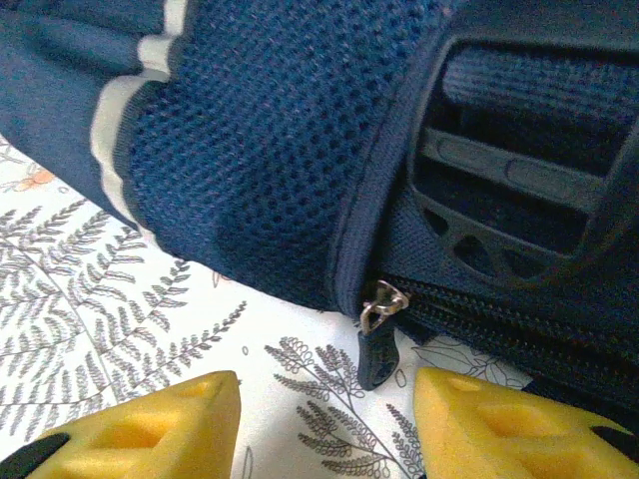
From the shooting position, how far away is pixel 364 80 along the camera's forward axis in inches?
3.07

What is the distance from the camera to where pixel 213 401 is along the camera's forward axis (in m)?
0.074

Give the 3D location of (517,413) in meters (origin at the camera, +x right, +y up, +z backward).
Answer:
(0.036, -0.032, -0.071)

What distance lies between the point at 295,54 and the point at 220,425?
8.0 cm

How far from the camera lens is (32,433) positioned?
11.2 cm

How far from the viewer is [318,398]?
0.371 feet

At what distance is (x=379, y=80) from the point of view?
76 millimetres

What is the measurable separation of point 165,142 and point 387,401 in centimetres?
9.3

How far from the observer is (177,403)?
0.073 m

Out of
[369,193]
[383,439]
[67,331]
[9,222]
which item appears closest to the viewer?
[369,193]

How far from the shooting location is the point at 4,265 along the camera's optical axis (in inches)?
6.18

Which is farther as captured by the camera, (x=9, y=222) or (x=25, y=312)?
(x=9, y=222)

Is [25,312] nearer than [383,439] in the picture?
No

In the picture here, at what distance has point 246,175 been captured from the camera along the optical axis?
0.091 m

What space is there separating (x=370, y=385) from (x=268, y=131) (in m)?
0.074

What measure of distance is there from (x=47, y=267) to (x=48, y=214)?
35mm

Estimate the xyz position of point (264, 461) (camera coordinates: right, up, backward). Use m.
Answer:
(-0.016, -0.059, -0.103)

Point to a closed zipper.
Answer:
(498, 324)
